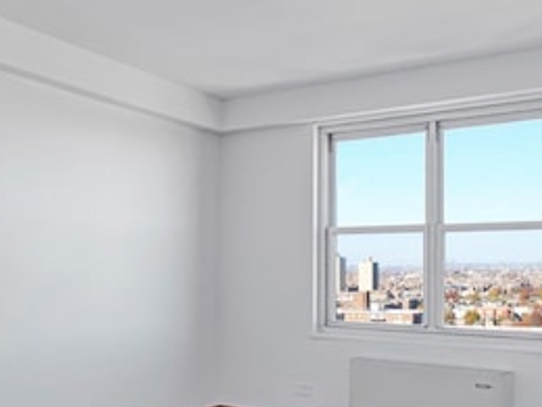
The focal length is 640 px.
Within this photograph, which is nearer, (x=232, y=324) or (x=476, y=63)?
(x=476, y=63)

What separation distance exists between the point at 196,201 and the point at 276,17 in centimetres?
211

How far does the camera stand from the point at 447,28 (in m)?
4.13

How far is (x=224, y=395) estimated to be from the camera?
5598 mm

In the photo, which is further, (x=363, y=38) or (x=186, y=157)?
(x=186, y=157)

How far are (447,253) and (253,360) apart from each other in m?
1.87

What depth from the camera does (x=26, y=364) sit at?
12.9 ft

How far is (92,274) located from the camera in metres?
4.52

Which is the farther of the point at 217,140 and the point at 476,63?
the point at 217,140

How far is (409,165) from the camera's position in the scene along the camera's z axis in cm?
524

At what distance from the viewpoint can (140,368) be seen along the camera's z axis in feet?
15.9

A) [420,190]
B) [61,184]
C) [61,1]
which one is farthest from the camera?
[420,190]

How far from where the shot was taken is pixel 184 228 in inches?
215

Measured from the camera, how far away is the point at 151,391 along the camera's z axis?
4.92 metres

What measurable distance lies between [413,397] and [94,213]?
2.64 meters

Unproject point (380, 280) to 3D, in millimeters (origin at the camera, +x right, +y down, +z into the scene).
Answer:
(883, 642, 5236)

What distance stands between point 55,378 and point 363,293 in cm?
254

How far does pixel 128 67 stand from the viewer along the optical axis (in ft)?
15.8

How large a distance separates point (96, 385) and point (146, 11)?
8.25ft

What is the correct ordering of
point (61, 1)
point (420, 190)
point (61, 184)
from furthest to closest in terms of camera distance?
point (420, 190) → point (61, 184) → point (61, 1)

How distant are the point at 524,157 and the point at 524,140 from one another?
4.7 inches

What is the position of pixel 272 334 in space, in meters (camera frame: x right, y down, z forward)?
(0.00, 1.14, 5.43)

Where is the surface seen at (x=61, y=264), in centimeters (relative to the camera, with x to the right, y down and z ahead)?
(-143, 42, 429)
